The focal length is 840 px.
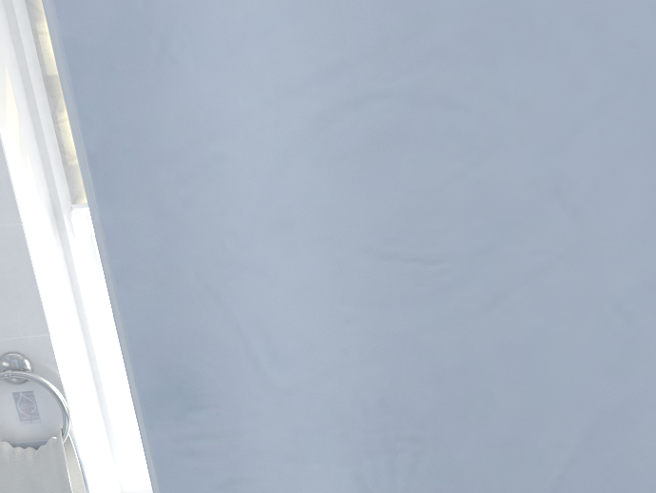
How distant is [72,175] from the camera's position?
2.47 metres

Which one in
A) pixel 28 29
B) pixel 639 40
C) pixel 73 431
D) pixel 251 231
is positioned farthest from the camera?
pixel 73 431

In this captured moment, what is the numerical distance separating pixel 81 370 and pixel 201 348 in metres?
2.52

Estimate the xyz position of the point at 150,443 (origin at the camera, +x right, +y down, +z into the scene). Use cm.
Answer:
(-5, 5, 23)

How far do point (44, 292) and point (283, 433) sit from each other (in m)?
2.34

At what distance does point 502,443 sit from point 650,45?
0.11m

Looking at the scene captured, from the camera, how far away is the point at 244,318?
22cm

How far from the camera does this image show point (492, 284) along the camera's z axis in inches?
8.4

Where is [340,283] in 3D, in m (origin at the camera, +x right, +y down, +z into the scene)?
(0.00, 0.01, 0.22)

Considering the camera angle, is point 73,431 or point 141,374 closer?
point 141,374

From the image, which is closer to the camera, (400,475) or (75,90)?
(75,90)

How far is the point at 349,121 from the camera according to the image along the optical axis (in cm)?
20

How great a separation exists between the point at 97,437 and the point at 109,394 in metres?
0.14

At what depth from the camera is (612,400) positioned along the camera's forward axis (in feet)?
0.72

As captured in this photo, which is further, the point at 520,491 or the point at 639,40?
the point at 520,491

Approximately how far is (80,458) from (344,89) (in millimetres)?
2556

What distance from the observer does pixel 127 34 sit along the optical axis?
0.20 metres

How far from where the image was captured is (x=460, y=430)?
226mm

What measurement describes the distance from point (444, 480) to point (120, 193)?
0.12m

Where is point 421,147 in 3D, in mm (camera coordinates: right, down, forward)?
(23, -24, 204)

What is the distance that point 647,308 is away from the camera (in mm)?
211

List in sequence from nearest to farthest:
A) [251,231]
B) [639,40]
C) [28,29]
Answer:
[639,40] < [251,231] < [28,29]

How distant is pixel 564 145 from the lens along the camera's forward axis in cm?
20
